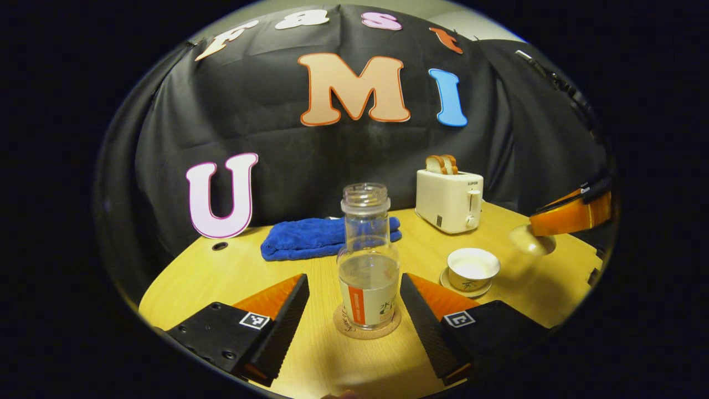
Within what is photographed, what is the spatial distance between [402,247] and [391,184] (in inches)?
11.64

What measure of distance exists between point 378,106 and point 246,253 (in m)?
0.607

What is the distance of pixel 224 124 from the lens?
0.383m

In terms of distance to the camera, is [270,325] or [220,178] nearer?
[270,325]

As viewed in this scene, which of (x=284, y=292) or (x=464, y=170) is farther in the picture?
(x=464, y=170)

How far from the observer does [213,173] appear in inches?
16.66

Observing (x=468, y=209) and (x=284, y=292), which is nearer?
(x=284, y=292)

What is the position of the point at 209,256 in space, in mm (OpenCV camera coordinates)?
(-375, 161, 322)

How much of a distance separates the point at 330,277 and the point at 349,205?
228mm

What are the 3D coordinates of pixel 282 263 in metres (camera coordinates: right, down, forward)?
(-0.152, 0.147, 0.331)

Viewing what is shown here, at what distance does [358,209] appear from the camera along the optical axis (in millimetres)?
120

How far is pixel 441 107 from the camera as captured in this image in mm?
506

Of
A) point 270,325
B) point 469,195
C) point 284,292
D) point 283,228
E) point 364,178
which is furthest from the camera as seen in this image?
point 364,178

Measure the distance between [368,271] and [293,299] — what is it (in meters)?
0.061

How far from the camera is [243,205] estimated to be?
17.83 inches

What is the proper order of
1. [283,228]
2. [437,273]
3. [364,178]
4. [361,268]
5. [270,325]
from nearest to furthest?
[270,325] → [361,268] → [437,273] → [283,228] → [364,178]

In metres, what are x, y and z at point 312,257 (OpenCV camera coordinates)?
(-0.091, 0.137, 0.355)

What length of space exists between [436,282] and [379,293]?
0.164m

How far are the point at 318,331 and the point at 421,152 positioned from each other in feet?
2.079

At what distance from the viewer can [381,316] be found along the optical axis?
14.4 centimetres

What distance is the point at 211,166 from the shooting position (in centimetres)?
41.4

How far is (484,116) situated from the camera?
53.0 cm

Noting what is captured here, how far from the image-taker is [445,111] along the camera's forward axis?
50.9 centimetres
